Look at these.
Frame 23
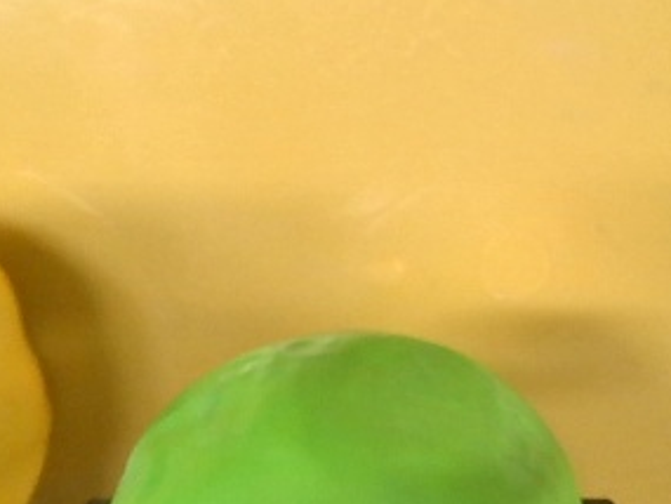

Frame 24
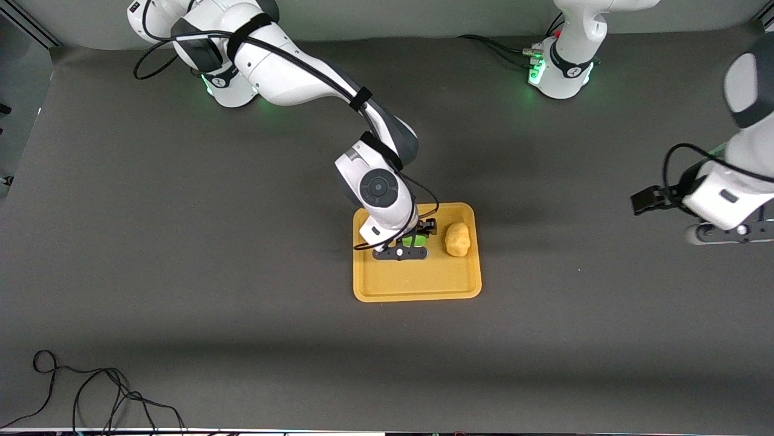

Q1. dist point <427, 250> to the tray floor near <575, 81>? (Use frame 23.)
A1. 2.0 inches

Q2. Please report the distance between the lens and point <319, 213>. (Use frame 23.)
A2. 8.3 inches

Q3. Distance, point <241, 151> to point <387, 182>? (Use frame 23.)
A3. 1.4 inches

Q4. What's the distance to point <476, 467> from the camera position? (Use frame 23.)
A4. 5.2 inches

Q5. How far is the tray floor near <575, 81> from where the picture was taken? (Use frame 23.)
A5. 7.5 inches

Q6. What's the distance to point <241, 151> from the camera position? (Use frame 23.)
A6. 8.3 inches

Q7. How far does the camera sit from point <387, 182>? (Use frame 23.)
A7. 8.0 inches

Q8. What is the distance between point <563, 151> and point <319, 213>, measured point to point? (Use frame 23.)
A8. 2.2 inches

